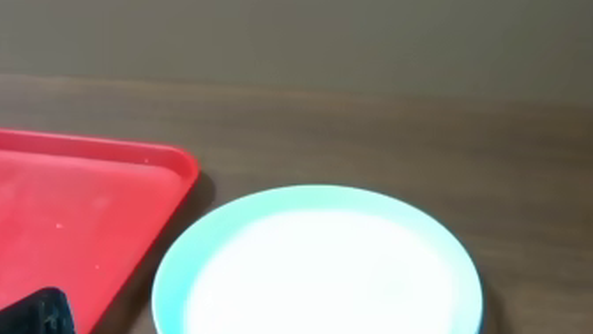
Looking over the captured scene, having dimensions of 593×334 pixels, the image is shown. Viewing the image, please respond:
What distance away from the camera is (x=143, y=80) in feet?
2.15

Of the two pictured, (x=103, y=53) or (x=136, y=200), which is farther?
(x=103, y=53)

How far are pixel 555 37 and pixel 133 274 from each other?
452 mm

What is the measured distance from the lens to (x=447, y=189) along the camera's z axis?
45.4cm

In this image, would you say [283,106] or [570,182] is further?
[283,106]

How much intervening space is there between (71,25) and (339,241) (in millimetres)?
435

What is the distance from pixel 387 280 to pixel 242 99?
0.30m

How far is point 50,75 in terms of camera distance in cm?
66.8

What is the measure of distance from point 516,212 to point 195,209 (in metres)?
0.24

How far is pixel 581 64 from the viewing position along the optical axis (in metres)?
0.56

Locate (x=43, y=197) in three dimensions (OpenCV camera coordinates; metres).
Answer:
(-0.191, 0.021, 0.456)

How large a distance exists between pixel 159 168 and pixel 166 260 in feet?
0.49

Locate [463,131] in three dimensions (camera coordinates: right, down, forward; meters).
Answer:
(0.161, -0.034, 0.538)

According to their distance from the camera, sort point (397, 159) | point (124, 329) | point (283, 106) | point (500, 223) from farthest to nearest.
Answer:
point (283, 106) > point (397, 159) > point (500, 223) > point (124, 329)

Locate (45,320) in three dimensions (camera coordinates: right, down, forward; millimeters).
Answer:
(-38, 23, 93)

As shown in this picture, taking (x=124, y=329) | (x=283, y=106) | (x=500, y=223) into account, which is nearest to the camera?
(x=124, y=329)

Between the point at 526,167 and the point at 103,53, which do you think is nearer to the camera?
the point at 526,167

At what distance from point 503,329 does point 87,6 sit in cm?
53.4

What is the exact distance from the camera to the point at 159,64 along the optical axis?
656 millimetres

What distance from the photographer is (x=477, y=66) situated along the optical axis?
23.04 inches

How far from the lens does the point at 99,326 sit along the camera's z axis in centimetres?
34.6

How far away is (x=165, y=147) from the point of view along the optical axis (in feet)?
1.60

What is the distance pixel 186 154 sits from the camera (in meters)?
0.48
